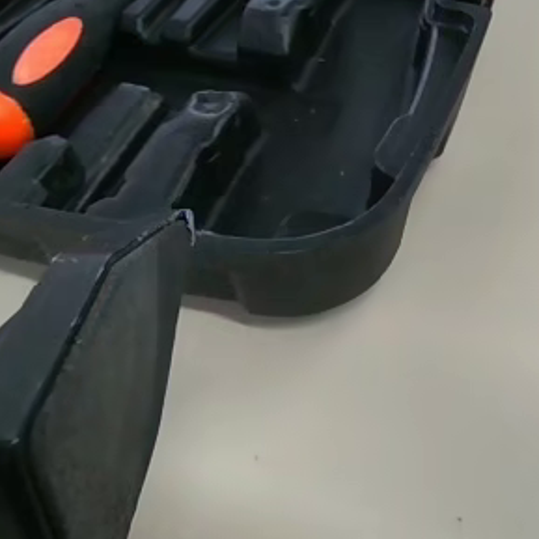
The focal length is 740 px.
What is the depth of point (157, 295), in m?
0.090
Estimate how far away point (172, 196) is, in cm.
16.4
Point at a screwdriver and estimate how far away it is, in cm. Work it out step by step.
Location: (34, 73)
Edges: (20, 22), (83, 86)
Apparent size = √((83 − 20)² + (86 − 22)²) = 90 px
Real size ≈ 2.5 cm
Distance = focal length × real size ÷ apparent size = 740 × 2.5 ÷ 90 = 20.6 cm
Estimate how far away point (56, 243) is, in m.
0.153
